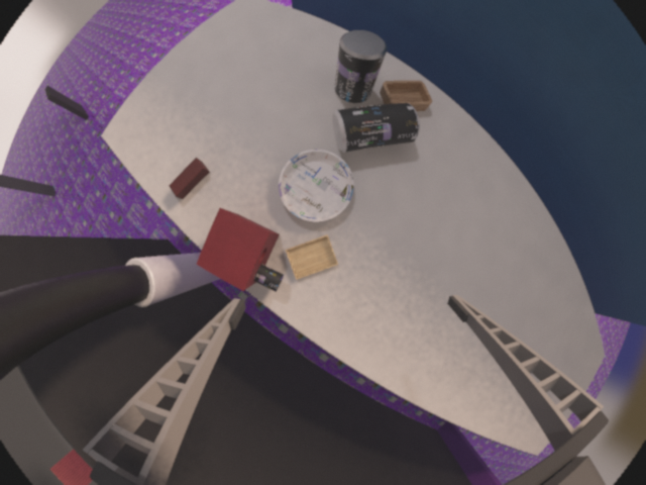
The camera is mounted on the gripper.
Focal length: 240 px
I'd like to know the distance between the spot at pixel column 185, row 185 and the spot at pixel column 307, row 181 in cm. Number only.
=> 19.8
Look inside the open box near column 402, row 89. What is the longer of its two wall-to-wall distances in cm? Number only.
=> 7.3
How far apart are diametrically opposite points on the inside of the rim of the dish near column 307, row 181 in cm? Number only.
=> 10.3
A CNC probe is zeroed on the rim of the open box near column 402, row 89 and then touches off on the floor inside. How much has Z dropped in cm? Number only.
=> 2.1
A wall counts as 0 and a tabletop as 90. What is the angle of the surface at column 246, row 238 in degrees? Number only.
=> 90
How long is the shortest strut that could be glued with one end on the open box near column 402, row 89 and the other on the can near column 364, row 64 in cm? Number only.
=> 1.6
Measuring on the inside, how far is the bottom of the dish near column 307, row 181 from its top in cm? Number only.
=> 1.8
